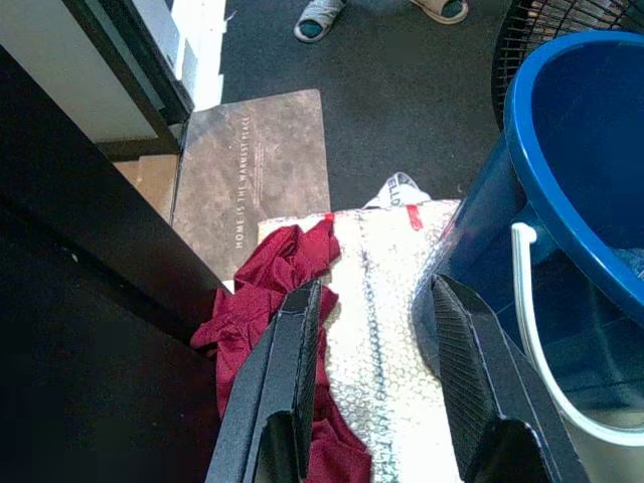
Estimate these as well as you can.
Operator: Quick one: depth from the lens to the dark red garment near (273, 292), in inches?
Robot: Approximately 19.9 in
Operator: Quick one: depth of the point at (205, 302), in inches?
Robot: Approximately 19.6 in
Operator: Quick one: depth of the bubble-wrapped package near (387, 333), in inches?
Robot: Approximately 20.6 in
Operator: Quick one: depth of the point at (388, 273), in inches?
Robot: Approximately 22.3 in
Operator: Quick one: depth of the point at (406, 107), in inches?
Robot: Approximately 40.3 in
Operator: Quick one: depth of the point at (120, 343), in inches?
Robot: Approximately 12.1 in
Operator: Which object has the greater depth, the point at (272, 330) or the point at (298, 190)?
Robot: The point at (298, 190)
